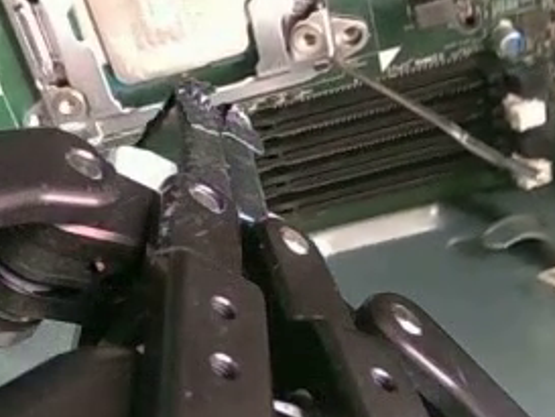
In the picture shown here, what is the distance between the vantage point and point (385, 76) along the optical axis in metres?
0.239

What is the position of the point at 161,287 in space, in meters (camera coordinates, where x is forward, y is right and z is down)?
(0.093, -0.014, 0.009)

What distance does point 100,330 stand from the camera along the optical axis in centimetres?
10.9

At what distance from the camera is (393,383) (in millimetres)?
96

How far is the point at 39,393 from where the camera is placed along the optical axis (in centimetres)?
7.4

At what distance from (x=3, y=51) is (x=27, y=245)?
0.446ft

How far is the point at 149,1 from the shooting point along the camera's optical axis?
0.209 metres

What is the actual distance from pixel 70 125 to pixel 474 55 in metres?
0.117

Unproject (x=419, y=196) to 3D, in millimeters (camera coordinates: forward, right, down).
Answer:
(264, 43, -4)

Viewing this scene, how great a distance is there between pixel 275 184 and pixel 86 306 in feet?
0.479

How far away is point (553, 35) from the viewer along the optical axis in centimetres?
23.8

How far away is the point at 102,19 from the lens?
0.688 ft

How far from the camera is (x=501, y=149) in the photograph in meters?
0.247

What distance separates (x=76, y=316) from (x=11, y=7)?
127 millimetres

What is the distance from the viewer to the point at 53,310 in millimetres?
107

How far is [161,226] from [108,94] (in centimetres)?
12.5

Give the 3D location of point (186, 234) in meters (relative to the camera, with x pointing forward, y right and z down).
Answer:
(0.108, -0.012, 0.004)
